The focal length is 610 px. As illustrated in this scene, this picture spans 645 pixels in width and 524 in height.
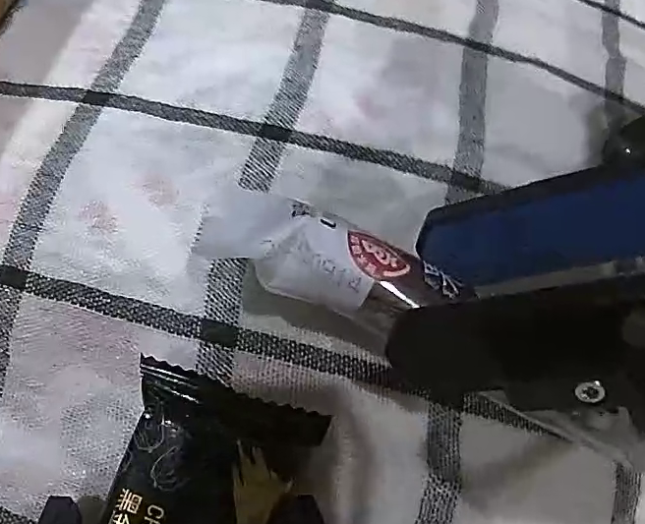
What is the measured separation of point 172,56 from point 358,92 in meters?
0.057

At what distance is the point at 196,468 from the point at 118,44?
5.27 inches

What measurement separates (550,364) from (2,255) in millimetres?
128

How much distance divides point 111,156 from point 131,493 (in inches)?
3.58

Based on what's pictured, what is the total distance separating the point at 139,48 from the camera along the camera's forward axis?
17.6cm

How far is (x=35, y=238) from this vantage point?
0.142m

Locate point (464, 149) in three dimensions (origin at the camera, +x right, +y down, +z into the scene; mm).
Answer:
(42, -33, 172)

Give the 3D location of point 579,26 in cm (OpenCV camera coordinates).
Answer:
(10.5, -9.5, 21.2)

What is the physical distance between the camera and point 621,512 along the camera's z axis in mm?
130

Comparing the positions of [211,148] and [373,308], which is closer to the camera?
[373,308]

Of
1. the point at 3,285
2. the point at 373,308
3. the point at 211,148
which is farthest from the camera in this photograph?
the point at 211,148

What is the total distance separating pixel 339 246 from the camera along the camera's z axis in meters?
0.109

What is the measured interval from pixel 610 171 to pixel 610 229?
0.035ft

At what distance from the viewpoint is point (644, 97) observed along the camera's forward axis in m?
0.200

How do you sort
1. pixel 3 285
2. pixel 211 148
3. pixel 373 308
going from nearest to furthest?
pixel 373 308
pixel 3 285
pixel 211 148

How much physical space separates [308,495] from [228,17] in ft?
0.486

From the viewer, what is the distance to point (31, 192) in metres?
0.148

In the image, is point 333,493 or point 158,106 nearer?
point 333,493

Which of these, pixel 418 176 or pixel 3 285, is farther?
pixel 418 176

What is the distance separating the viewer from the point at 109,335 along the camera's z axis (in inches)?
5.22

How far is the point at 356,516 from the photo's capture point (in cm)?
12.2

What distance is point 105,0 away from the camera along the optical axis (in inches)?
7.32

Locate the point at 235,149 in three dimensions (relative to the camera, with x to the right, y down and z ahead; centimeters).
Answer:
(-2.3, -3.0, 16.1)
